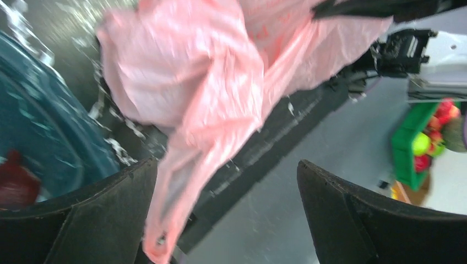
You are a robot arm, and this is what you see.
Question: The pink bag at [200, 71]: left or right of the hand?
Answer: left

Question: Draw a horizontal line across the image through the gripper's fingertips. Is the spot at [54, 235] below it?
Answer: yes

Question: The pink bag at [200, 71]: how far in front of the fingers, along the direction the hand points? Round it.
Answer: about 9cm

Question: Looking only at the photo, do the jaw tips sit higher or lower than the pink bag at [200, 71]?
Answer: lower

